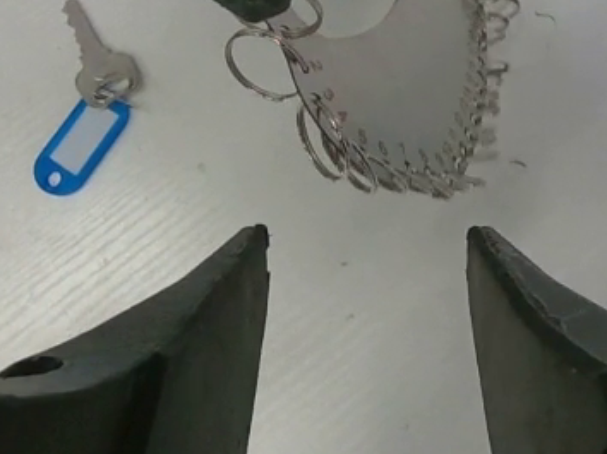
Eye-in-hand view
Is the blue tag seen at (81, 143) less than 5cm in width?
Yes
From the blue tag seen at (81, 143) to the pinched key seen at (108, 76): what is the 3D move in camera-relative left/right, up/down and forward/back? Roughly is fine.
1cm right, 3cm up and 1cm forward
